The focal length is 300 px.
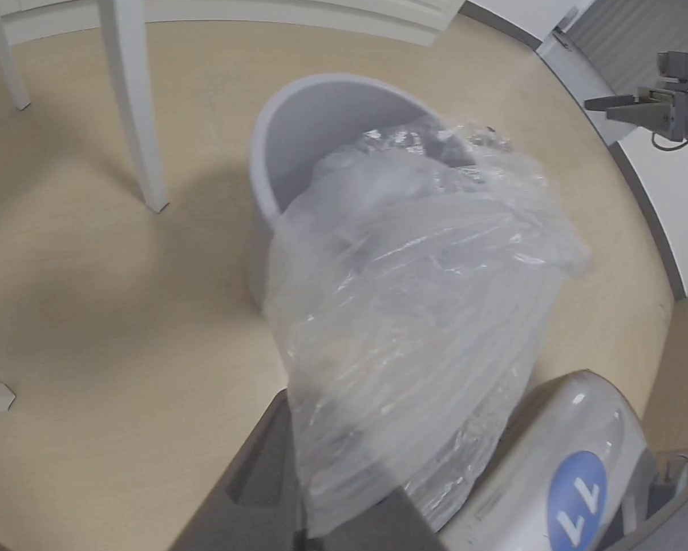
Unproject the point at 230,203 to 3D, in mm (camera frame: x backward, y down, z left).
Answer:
(-407, -105, 167)

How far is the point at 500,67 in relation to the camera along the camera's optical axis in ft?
3.656

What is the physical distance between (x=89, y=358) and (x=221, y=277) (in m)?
0.200

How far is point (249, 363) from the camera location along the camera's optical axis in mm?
355

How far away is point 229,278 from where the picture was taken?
0.375 metres

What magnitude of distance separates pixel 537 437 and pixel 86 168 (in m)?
0.631

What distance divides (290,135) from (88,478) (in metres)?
0.439

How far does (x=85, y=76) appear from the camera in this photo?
34.9cm

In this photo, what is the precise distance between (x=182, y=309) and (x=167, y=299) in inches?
0.93

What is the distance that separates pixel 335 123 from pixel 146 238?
289 mm

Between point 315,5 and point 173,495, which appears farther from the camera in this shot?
point 315,5

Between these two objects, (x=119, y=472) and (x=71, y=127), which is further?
(x=71, y=127)

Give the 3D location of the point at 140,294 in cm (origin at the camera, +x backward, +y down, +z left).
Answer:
(-32.1, 2.9, 25.4)

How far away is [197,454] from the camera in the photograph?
0.294m

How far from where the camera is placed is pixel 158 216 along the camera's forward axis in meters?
0.356

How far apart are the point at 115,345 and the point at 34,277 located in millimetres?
151

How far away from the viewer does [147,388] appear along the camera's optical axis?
29.5 centimetres

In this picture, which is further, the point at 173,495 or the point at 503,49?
the point at 503,49

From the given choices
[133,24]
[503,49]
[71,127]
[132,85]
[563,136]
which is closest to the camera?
[133,24]

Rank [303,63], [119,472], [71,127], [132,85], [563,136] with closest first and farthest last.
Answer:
[132,85] → [119,472] → [71,127] → [303,63] → [563,136]

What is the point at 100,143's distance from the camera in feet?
1.117

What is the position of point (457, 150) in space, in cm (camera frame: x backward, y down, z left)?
(-22.9, -10.2, -9.8)

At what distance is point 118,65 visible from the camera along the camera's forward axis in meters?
0.151
